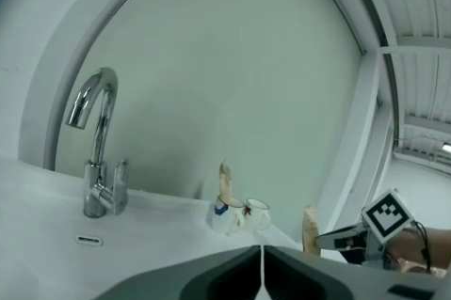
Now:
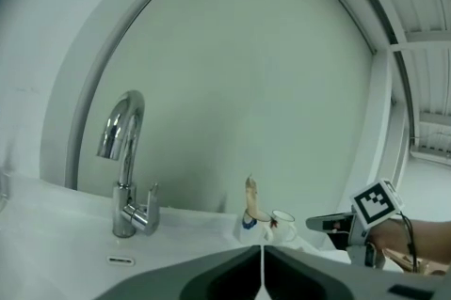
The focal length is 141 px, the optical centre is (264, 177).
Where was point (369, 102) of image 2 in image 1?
[354, 102]
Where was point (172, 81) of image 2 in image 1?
[154, 64]
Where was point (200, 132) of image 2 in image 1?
[178, 116]
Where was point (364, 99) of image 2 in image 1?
[350, 98]
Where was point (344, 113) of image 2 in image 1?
[327, 109]
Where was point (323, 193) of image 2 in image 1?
[303, 187]
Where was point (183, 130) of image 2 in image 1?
[160, 113]
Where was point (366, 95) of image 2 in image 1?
[352, 94]
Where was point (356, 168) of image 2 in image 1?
[337, 165]
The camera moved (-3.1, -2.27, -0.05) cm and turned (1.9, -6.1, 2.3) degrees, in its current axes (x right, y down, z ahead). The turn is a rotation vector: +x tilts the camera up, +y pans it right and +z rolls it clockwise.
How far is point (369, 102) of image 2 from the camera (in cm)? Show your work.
In image 1: (354, 102)
Lens distortion: too large to triangulate
Estimated depth ~ 102.8 cm
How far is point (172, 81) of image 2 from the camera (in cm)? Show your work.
In image 1: (154, 64)
Lens distortion: too large to triangulate
Estimated depth ~ 34.0 cm
